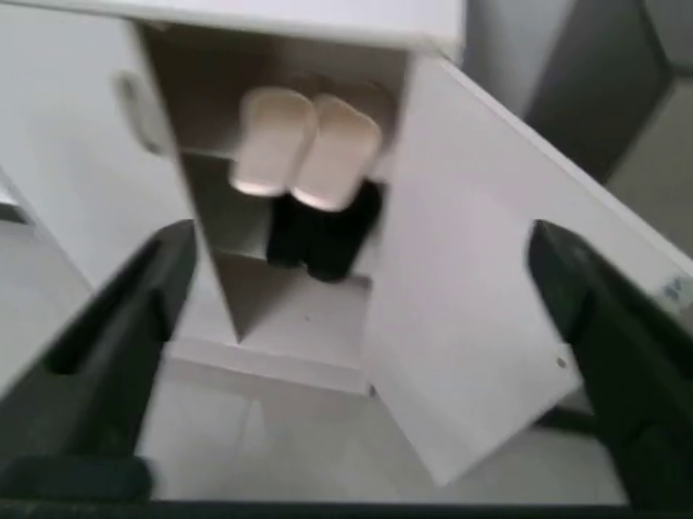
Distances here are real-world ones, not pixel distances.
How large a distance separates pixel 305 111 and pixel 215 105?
14.5cm

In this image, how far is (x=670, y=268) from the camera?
0.28 metres

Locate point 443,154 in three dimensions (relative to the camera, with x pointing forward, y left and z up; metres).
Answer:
(0.430, -0.087, 0.095)

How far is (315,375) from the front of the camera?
43.62 inches

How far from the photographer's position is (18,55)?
0.46 meters

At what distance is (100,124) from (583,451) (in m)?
1.11

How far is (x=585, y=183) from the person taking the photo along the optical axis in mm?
313

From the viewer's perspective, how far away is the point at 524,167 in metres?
0.35

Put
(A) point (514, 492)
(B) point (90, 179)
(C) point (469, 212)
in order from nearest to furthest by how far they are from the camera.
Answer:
1. (C) point (469, 212)
2. (B) point (90, 179)
3. (A) point (514, 492)

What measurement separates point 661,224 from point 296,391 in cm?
82.0

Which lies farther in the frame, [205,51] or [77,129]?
[205,51]

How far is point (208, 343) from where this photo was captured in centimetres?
112.5

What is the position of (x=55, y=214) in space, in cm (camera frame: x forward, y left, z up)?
(67.7, 42.3, 6.7)

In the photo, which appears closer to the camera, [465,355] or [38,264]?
[465,355]

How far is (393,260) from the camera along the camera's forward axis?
623mm

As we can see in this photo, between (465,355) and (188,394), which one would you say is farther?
(188,394)

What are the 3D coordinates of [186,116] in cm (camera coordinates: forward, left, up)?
(66.7, 22.7, 20.5)

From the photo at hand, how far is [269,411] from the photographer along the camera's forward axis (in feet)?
3.55

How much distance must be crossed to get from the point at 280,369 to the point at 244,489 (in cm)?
26.2

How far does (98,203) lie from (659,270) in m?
0.64

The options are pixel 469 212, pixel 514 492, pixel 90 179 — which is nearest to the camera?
pixel 469 212

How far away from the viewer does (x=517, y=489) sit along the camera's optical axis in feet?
3.31

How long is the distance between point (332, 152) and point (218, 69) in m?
0.26
